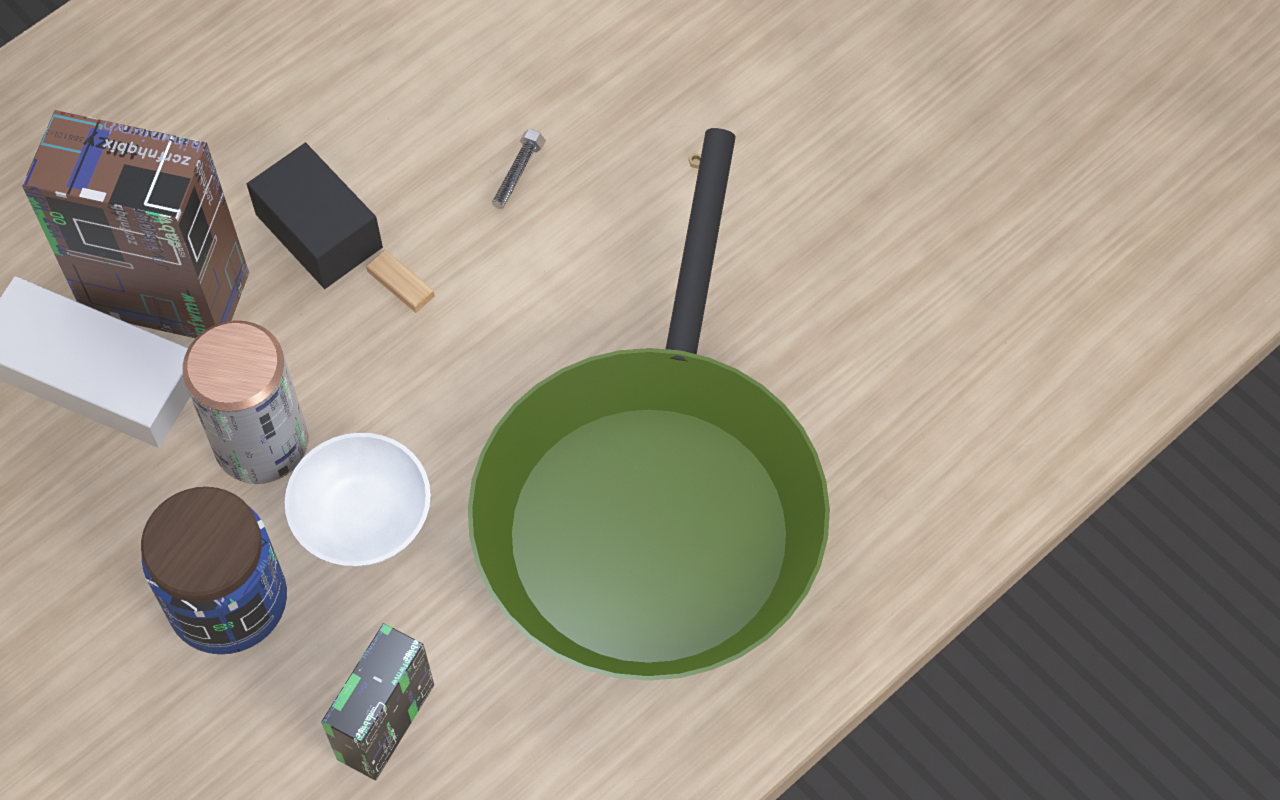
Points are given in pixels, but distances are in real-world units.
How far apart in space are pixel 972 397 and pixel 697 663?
0.937ft

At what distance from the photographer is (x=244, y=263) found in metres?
1.628

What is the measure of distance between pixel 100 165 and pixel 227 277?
0.146 metres

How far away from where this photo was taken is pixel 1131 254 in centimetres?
164.8

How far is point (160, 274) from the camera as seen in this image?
5.062ft

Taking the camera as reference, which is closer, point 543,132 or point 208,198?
point 208,198

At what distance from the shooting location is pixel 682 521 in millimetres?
1553

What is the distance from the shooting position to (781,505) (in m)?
1.557

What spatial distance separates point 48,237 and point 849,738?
1169mm

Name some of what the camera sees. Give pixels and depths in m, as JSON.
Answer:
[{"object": "box", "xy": [137, 223], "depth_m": 1.484}, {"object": "pan", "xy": [652, 495], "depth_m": 1.561}]

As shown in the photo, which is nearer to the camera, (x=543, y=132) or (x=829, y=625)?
(x=829, y=625)

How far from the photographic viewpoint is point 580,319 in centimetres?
162.7

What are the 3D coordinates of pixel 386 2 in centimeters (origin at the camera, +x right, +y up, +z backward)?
(-19.4, 30.5, -175.1)

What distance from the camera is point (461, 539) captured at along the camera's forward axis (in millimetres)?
1552

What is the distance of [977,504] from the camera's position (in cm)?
156.1

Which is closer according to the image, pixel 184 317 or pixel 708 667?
pixel 708 667

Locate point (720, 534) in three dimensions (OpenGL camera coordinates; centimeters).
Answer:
(5.5, -9.1, -154.8)

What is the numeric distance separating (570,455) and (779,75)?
1.154 feet
